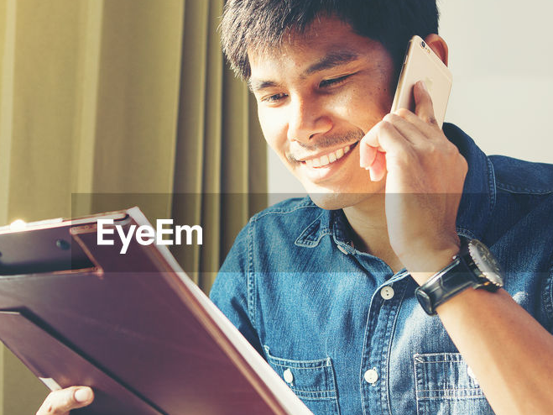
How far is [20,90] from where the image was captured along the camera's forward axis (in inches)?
62.3

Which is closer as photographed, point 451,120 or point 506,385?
point 506,385

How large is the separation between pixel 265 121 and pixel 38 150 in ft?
2.07

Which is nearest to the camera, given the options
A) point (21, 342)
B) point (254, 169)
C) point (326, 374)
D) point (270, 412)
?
point (270, 412)

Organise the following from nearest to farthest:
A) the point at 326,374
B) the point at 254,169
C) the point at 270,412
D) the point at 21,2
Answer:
1. the point at 270,412
2. the point at 326,374
3. the point at 21,2
4. the point at 254,169

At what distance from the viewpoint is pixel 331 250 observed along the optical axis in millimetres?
1200

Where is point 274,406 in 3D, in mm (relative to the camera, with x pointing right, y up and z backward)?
(-1, -145, -609)

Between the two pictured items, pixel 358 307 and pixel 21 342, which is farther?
pixel 358 307

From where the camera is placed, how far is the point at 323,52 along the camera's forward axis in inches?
42.1

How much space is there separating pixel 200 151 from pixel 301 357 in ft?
2.93

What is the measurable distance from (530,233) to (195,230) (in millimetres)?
1028

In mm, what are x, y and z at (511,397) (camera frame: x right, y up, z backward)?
(198, -161, -716)

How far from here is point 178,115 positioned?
6.38ft

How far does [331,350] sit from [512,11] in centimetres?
162

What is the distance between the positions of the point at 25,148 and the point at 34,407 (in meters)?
0.50

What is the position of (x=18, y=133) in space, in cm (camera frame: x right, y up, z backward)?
(-49, 14, -157)

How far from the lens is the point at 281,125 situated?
1124 mm

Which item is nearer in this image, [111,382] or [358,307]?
[111,382]

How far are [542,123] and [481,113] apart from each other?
17 centimetres

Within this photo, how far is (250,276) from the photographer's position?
127 centimetres

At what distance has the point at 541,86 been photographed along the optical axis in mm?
2401

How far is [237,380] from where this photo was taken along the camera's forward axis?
598mm

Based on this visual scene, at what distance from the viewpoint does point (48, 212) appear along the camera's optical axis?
1614 mm
